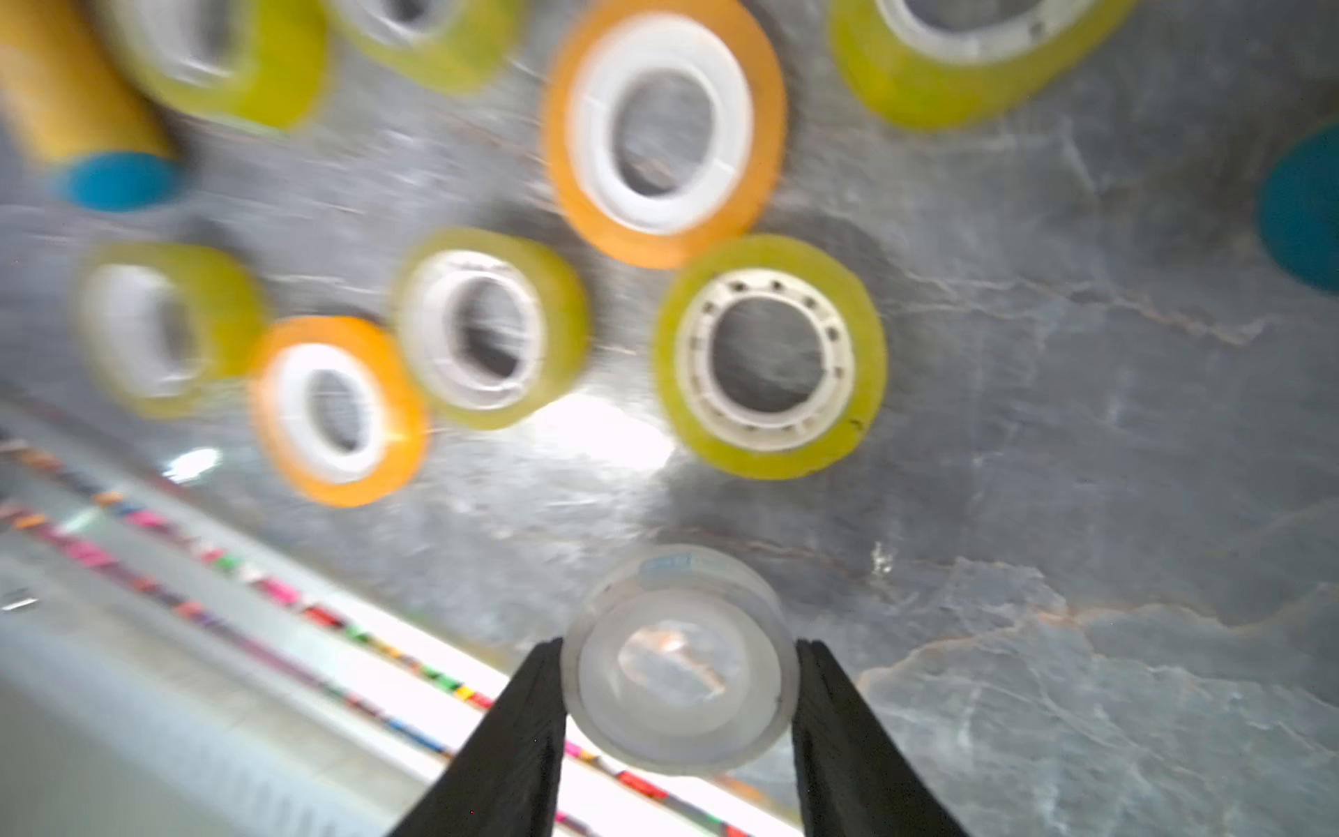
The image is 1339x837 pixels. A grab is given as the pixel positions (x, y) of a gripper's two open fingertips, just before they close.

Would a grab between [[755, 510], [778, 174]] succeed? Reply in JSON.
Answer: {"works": true}

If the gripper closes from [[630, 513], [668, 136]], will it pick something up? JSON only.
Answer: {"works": false, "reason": "slips"}

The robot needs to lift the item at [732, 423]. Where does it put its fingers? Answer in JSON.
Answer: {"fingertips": [[621, 338], [925, 374]]}

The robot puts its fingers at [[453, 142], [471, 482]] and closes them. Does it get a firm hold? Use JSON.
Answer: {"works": true}

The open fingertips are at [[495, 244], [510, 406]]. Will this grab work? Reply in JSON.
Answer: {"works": false, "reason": "too_narrow"}

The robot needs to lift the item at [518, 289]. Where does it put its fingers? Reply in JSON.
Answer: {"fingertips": [[476, 182], [527, 459]]}

